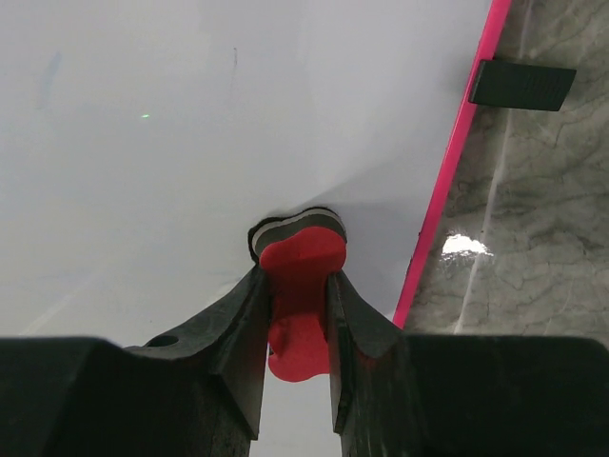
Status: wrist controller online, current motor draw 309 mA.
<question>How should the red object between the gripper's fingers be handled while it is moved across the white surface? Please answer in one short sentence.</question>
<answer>It should be held firmly by its red body, with its padded side kept against the white surface.</answer>
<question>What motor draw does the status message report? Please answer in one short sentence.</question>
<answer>The reported motor draw is 309 mA.</answer>
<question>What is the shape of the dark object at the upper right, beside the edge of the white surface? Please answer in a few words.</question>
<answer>A rectangular block.</answer>
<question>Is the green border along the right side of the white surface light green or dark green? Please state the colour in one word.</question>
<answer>Pink.</answer>
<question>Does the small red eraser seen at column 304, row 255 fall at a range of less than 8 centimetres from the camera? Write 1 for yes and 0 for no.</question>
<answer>0</answer>
